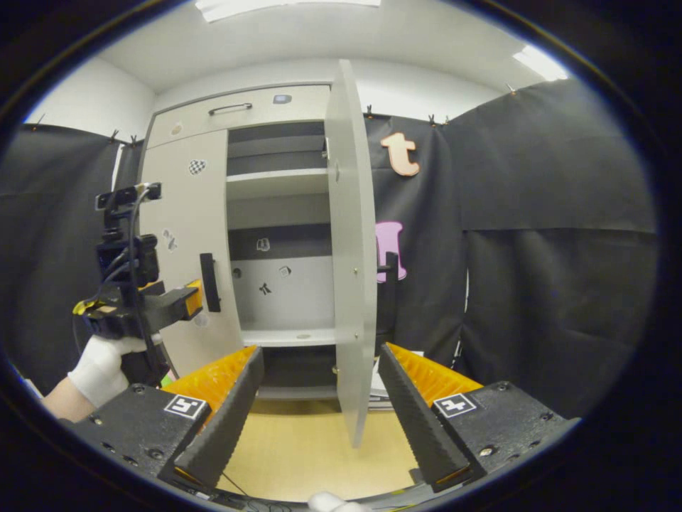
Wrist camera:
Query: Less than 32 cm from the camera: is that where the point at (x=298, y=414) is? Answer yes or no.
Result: No.
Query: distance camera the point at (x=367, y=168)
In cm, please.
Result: It's roughly 23.3 cm from the lens.
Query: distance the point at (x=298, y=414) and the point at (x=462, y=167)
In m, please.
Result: Best guess: 1.500 m.
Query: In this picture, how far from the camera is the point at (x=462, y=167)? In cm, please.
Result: The camera is 102.1 cm from the point at (x=462, y=167).
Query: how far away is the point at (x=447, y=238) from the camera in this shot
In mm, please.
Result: About 1107 mm from the camera.
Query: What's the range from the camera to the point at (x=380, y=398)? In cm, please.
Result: The point at (x=380, y=398) sits about 59.2 cm away.
